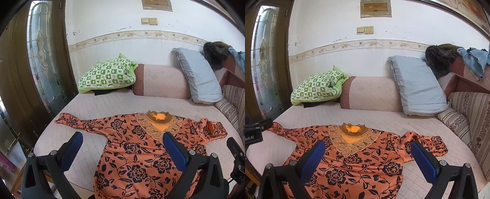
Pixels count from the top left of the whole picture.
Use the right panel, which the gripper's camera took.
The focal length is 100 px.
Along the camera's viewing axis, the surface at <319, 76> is 754 millimetres out.
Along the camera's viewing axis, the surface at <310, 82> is 739 millimetres out.
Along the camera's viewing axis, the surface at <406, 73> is 721 millimetres out.
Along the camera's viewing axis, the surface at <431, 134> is 481 millimetres out.
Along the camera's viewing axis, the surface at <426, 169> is 64 millimetres out.
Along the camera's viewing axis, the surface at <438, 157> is 320 millimetres out.
